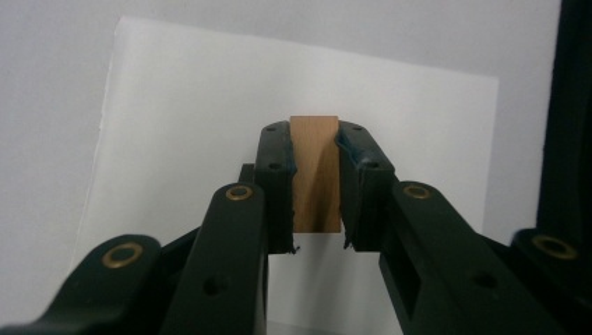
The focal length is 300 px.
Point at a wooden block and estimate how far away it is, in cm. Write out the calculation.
Position in the image: (313, 129)
Edge pixels: (313, 117), (318, 232)
Apparent size = sqrt((318 - 313)^2 + (232 - 117)^2) = 115 px
Actual size: about 4.0 cm
Depth = focal length * actual size / apparent size = 300 * 4.0 / 115 = 10.4 cm
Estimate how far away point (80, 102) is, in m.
0.119
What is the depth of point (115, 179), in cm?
11.5
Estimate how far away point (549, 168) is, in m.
0.117
